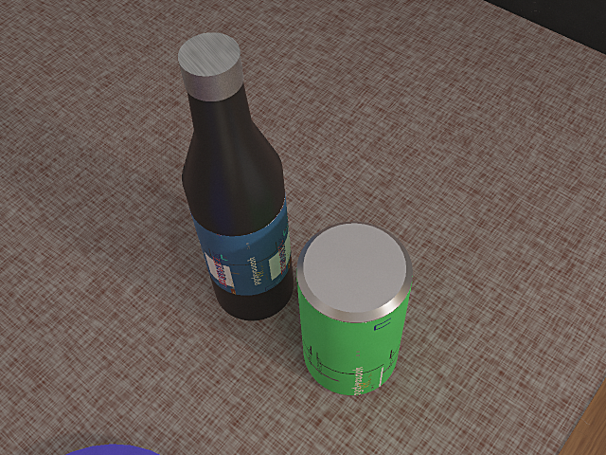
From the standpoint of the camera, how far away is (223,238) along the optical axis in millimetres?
420

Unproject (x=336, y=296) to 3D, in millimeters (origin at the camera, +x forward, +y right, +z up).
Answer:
(385, 18, -38)

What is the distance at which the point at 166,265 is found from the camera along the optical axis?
1.777 ft

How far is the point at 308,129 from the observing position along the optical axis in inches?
24.12

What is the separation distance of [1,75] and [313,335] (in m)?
0.434

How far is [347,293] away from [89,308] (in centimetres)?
23.1

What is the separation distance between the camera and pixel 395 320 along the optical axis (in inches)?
15.71

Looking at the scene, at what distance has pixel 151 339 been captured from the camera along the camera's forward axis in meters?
0.508

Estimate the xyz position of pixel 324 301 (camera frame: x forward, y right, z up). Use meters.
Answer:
(0.383, 0.012, -0.041)

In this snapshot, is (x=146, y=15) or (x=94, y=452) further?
(x=146, y=15)

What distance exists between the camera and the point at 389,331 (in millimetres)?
405

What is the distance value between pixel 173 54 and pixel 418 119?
0.243 m

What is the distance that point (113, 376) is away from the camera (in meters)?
0.493

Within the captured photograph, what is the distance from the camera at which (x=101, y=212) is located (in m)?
0.571

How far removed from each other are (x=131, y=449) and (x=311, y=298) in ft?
0.546

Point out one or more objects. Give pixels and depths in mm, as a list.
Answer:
- can [352,305]: 381 mm

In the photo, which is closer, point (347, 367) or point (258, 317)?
point (347, 367)

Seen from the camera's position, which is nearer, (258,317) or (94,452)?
(94,452)
